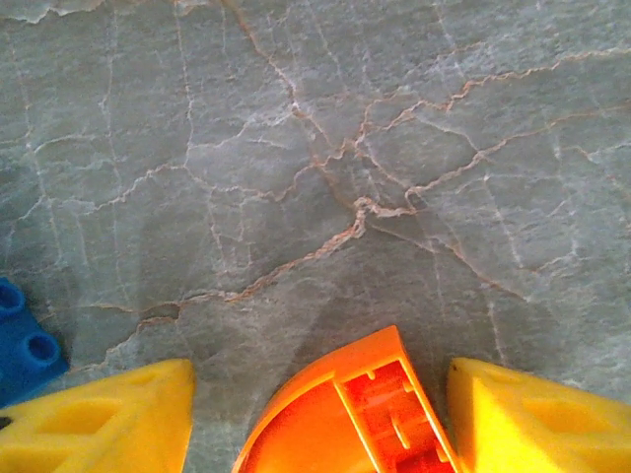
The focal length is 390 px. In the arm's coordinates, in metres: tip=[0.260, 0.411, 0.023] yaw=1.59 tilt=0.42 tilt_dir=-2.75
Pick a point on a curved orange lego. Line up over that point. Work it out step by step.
Curved orange lego: at (335, 414)
Spot straight below the gripper: (321, 378)
Gap right in the image ≈ 0.004 m
Gap up in the image ≈ -0.007 m
Image right, in the arm's axes = (cos(yaw), sin(yaw)) = (cos(1.59), sin(1.59)) = (-0.019, 1.000)
Image up, in the arm's axes = (-sin(yaw), cos(yaw)) = (-1.000, -0.019)
Move = gap right × image right + gap up × image up = 0.004 × (-0.019, 1.000) + (-0.007) × (-1.000, -0.019) = (0.007, 0.004) m
New position = tip + move = (0.260, 0.411) + (0.007, 0.004) = (0.267, 0.415) m
Length of the move = √(0.007² + 0.004²) = 0.008 m
Already lined up (within 0.02 m)? 0.008 < 0.02, so yes
